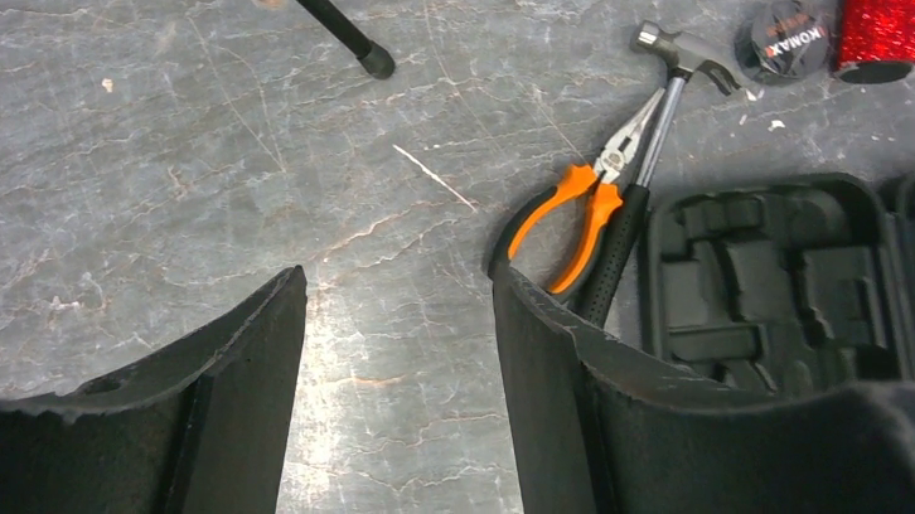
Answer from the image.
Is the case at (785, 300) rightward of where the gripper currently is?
yes
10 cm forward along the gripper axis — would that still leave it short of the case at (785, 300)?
no
